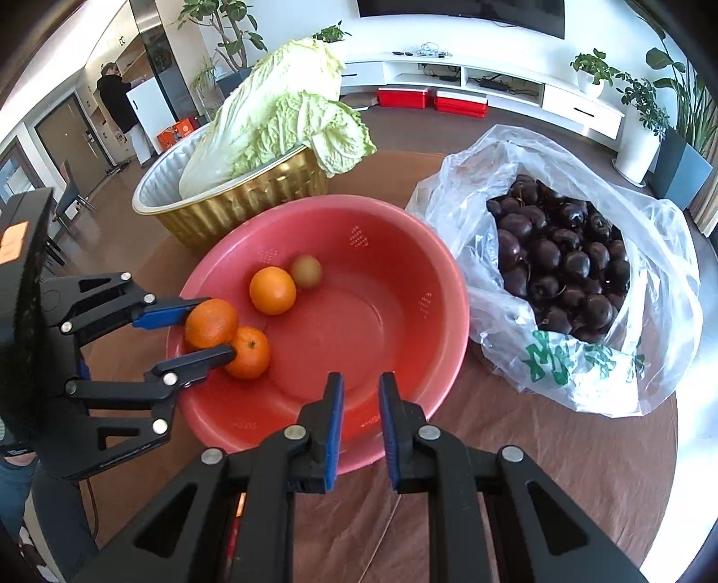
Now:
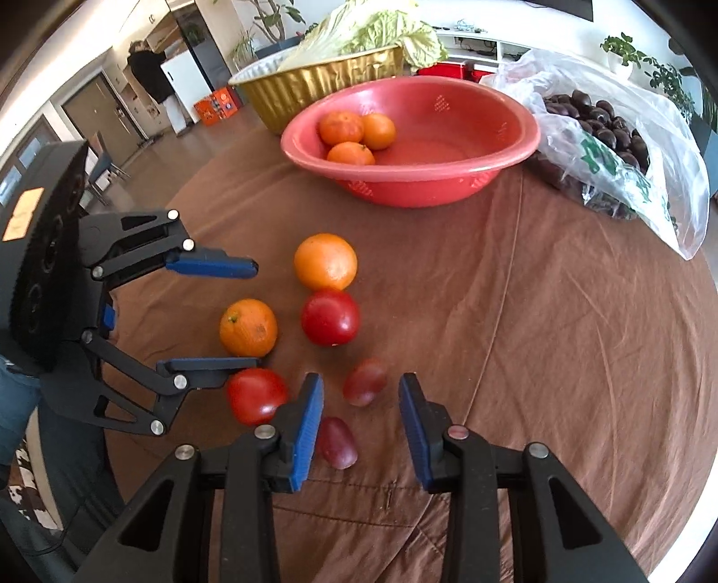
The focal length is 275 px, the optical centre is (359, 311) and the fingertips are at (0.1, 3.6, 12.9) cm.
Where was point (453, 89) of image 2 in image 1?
[372, 219]
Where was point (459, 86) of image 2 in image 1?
[379, 215]
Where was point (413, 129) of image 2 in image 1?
[327, 270]
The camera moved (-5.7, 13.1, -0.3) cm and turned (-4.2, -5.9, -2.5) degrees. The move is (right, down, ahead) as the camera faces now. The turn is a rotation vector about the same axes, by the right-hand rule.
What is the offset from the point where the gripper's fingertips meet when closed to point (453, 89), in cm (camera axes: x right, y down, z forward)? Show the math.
Match in image 1: (372, 219)
Lens distortion: too large to triangulate
Depth by eye ≈ 18.7 cm
Right of the camera ≈ 8.8 cm
Down from the camera ≈ -21.1 cm
Offset = (right, down, depth) - fingertips = (8.8, -21.1, 18.7) - (0.1, 3.6, 12.9) = (8.7, -24.7, 5.8) cm
Is that point where the fingertips would close? no
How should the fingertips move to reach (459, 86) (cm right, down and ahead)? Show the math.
Match in image 1: (379, 215)
Lens distortion: too large to triangulate
Depth by eye ≈ 18.1 cm
Right of the camera ≈ 9.3 cm
Down from the camera ≈ -21.2 cm
Offset = (right, down, depth) - fingertips = (9.3, -21.2, 18.1) - (0.1, 3.6, 12.9) = (9.2, -24.8, 5.2) cm
Is that point where the fingertips would close? no
